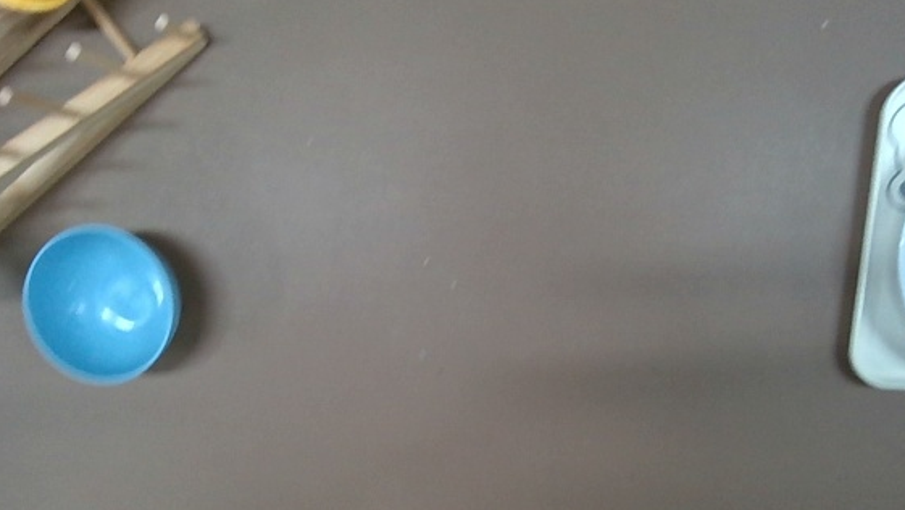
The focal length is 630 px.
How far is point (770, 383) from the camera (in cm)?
56.1
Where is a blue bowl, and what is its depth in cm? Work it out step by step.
Position in the image: (102, 302)
Endpoints: (42, 247), (155, 360)
Apparent size = sqrt((155 - 42)**2 + (360 - 247)**2) = 160 px
True size ~ 13.3 cm
Distance from the camera = focal length * true size / apparent size = 630 * 13.3 / 160 = 52.4 cm
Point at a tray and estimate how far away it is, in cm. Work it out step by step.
Position in the image: (889, 254)
Endpoints: (898, 87), (898, 389)
Apparent size = 389 - 87 = 302 px
True size ~ 25.9 cm
Distance from the camera = focal length * true size / apparent size = 630 * 25.9 / 302 = 54.0 cm
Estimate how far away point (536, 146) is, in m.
0.545
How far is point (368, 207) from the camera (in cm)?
56.1
